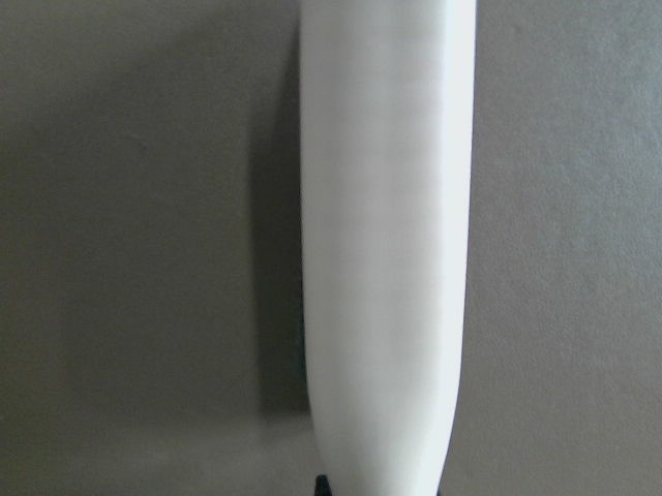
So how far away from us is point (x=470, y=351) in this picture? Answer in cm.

17.5 centimeters.

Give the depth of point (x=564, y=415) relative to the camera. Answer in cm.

17.7 centimeters.

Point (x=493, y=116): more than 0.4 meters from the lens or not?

No.

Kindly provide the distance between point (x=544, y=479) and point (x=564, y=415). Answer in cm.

2.5 centimeters.

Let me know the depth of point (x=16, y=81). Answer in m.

0.164 meters.

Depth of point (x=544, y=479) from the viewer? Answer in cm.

17.9 centimeters.

